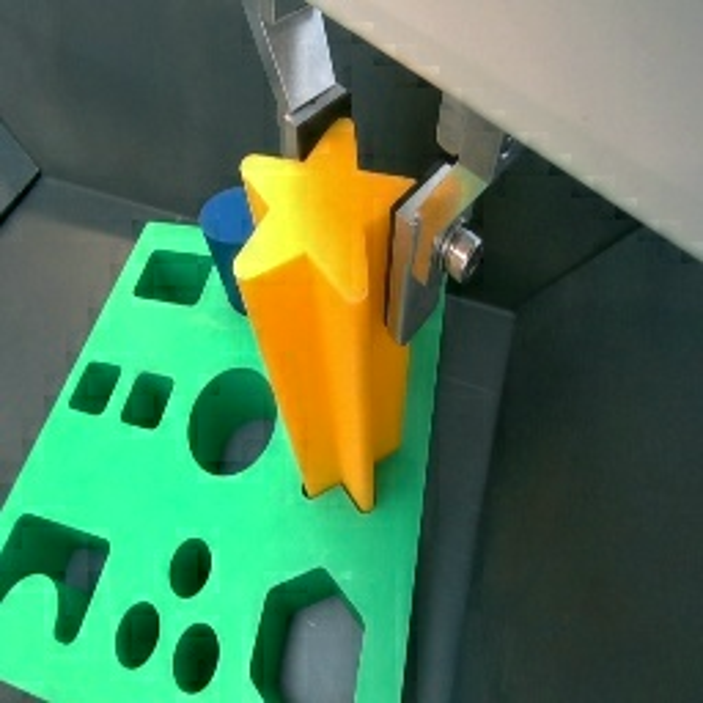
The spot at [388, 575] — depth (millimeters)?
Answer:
193 mm
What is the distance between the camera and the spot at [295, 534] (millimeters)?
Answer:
206 mm
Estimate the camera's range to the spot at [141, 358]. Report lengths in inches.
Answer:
10.8 in
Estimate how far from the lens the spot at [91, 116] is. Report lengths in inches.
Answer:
15.3 in
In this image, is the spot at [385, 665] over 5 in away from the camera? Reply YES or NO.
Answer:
YES
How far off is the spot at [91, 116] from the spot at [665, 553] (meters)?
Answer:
0.475 m
